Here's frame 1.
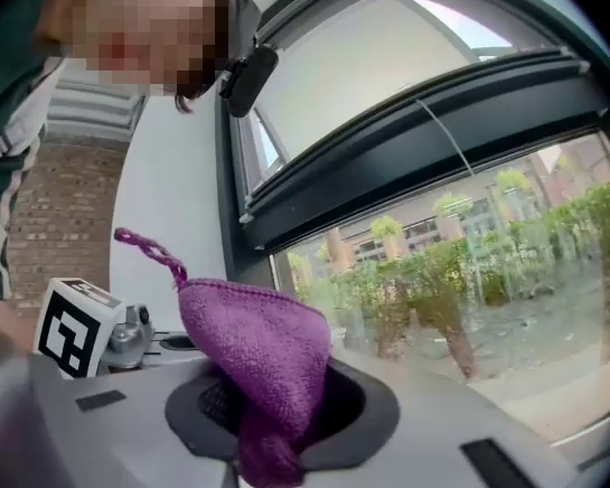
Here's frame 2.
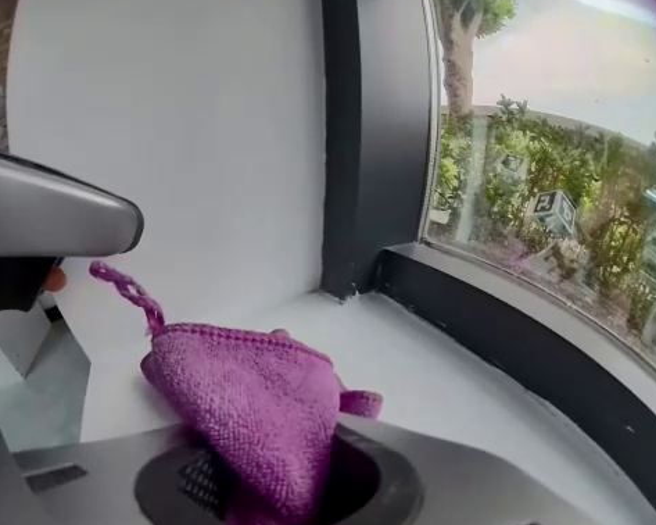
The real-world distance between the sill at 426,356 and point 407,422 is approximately 7.0 centimeters.
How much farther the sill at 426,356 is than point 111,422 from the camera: 10.4 centimeters.
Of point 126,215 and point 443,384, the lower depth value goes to point 126,215.
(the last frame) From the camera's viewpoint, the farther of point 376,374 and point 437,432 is point 376,374.
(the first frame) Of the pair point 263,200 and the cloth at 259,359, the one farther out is point 263,200.
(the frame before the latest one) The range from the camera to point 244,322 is 6.7 centimeters.
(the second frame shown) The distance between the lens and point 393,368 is 15.8 centimeters.
